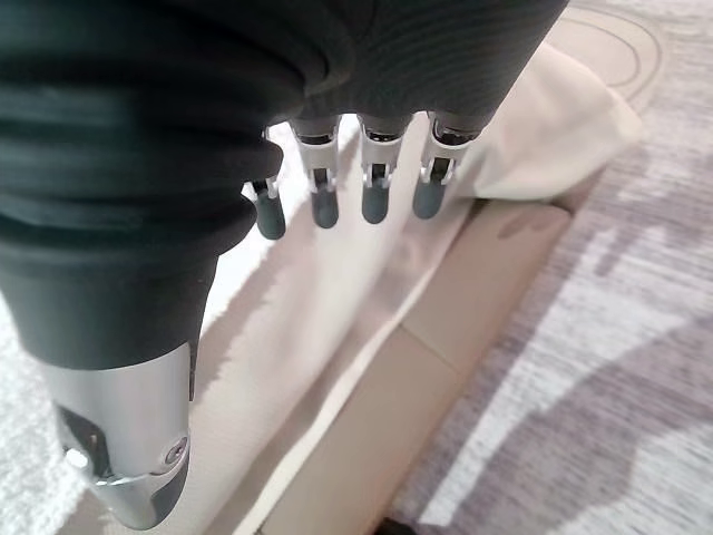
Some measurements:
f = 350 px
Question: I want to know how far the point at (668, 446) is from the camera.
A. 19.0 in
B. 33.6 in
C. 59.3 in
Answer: A

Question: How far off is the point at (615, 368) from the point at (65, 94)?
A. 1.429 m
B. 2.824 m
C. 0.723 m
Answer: C

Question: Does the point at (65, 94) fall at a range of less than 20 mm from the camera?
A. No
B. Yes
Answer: A

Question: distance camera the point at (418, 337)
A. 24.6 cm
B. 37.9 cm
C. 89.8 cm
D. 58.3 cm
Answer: B

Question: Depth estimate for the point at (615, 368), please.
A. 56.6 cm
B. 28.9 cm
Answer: A

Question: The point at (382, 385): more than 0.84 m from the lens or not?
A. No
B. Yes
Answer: A

